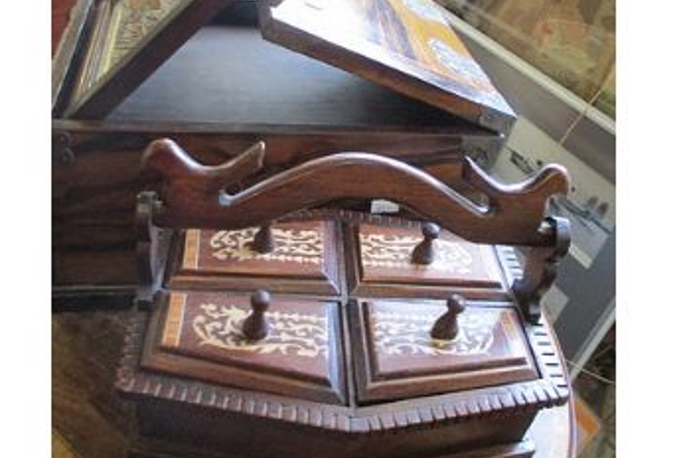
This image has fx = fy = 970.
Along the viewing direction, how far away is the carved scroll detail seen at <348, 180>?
615 millimeters
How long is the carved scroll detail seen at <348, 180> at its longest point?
272 millimeters
